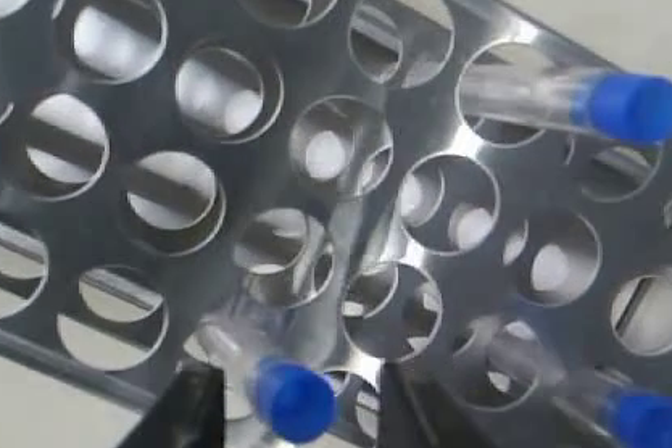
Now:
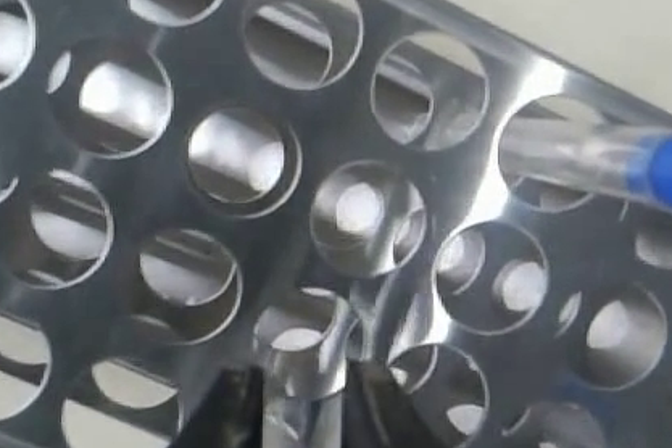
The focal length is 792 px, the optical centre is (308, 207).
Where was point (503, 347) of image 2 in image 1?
[457, 266]
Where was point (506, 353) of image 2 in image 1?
[460, 272]
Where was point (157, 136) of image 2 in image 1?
[150, 65]
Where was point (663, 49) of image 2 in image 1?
[611, 13]
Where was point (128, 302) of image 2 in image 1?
[120, 215]
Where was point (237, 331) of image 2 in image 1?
[220, 247]
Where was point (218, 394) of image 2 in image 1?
on the gripper
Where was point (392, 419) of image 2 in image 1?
on the gripper
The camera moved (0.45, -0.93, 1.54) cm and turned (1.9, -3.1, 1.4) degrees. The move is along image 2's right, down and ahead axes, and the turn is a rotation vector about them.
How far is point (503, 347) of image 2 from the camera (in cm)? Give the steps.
In image 1: (457, 266)
Lens distortion: small
Corrected for the turn = (457, 266) rotated by (-1.9, 3.1, -1.4) degrees = (504, 289)
Shift in y = 289 - 347 = -58 px
Pixels from centre = 289 - 207 = 82 px
Depth = (focal length * move down - pixels from centre * move ahead) / shift = (792 * (-0.93) - 82 * 1.54) / (-58) = (-736.56 - 126.28) / (-58) = -862.84 / (-58) = 14.9 cm
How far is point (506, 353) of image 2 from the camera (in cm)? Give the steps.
In image 1: (460, 272)
Lens distortion: small
Corrected for the turn = (460, 272) rotated by (-1.9, 3.1, -1.4) degrees = (507, 295)
Shift in y = 295 - 353 = -58 px
Pixels from centre = 295 - 207 = 88 px
Depth = (focal length * move down - pixels from centre * move ahead) / shift = (792 * (-0.93) - 88 * 1.54) / (-58) = (-736.56 - 135.52) / (-58) = -872.08 / (-58) = 15.0 cm
